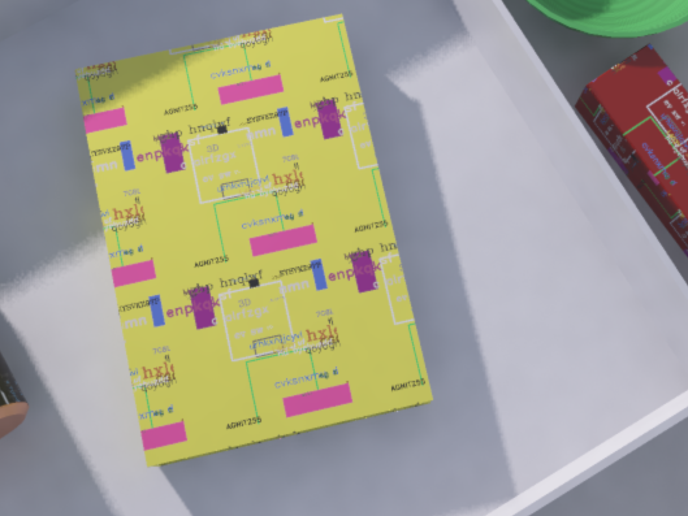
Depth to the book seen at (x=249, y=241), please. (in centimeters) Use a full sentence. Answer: Seen from the camera, the book seen at (x=249, y=241) lies at a depth of 57.9 cm.
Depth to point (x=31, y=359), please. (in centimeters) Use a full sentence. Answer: Seen from the camera, point (x=31, y=359) lies at a depth of 60.1 cm.
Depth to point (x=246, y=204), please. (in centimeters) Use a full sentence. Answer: Seen from the camera, point (x=246, y=204) lies at a depth of 58.3 cm.
